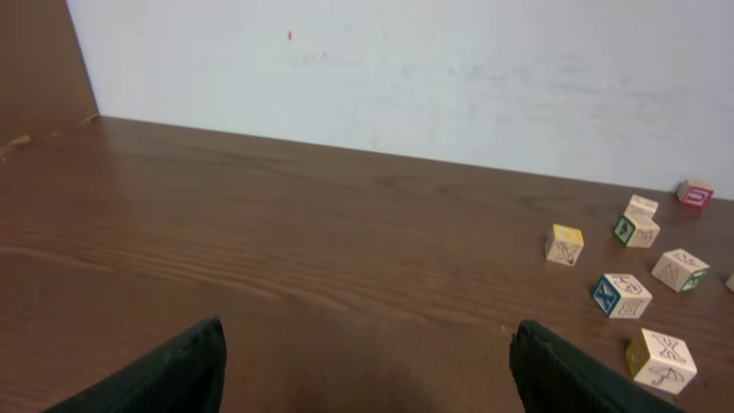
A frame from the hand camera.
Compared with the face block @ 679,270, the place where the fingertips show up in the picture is lower.
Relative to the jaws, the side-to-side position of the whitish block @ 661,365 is 0.21 m to the right.
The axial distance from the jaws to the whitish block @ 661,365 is 0.12 m.
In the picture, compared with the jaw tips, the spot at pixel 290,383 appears lower.
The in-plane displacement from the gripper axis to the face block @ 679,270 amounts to 0.32 m to the right and 0.15 m down.
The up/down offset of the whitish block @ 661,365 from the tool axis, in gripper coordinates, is 0.15 m down.
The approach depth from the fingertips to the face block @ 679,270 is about 0.24 m.
